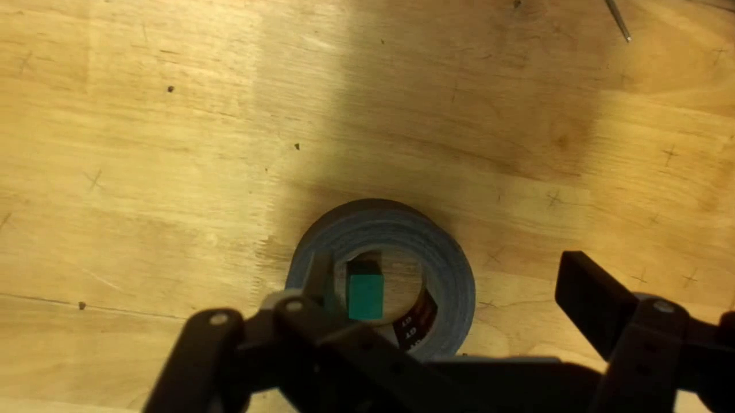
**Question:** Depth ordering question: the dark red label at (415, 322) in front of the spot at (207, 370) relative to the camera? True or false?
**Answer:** false

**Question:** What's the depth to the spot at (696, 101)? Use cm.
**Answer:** 32.3 cm

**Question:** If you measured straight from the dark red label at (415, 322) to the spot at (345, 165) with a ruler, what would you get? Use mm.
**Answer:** 125 mm

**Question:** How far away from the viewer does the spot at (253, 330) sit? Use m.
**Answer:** 0.112 m

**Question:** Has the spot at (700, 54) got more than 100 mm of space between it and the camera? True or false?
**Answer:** true

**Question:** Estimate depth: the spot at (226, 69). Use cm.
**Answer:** 28.8 cm

